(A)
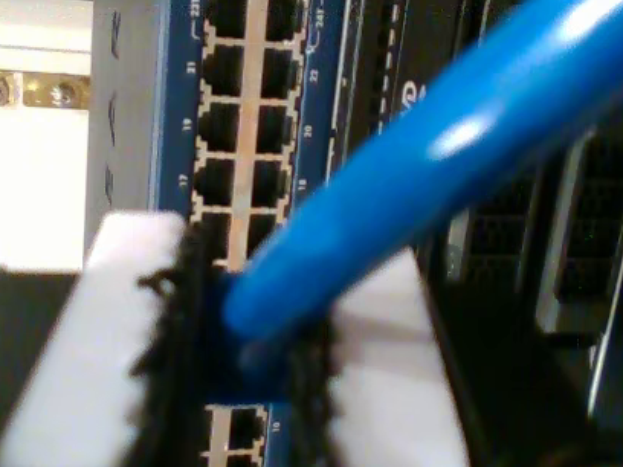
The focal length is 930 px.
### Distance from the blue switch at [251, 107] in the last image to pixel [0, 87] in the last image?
2194 millimetres.

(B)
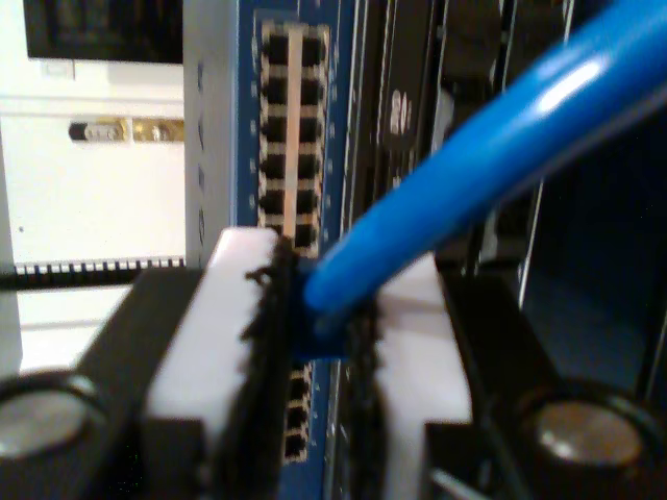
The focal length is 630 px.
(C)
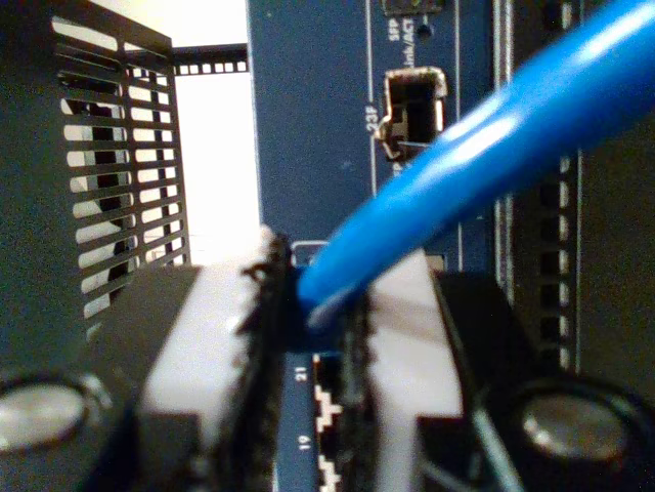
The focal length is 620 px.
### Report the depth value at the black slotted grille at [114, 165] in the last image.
407 millimetres.

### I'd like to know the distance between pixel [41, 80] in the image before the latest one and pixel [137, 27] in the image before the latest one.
378 millimetres.

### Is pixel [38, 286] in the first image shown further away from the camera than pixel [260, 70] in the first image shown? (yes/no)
No.

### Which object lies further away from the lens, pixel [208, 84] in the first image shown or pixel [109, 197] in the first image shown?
Pixel [109, 197] in the first image shown.

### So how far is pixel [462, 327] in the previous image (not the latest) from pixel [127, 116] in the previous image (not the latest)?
2374 millimetres.

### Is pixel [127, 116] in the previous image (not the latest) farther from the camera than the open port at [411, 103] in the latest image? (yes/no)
Yes.

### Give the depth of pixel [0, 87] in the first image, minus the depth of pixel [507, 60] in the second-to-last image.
2018 millimetres.

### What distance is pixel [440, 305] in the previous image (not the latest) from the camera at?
84 millimetres.

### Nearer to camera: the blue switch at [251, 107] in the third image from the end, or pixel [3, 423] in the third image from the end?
Pixel [3, 423] in the third image from the end.

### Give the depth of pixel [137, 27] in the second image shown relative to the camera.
2126 millimetres.

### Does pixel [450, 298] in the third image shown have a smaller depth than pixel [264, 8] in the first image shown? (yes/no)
Yes.

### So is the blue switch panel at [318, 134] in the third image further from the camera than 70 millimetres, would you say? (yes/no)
Yes.

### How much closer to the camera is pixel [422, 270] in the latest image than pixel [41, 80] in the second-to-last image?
2073 millimetres.

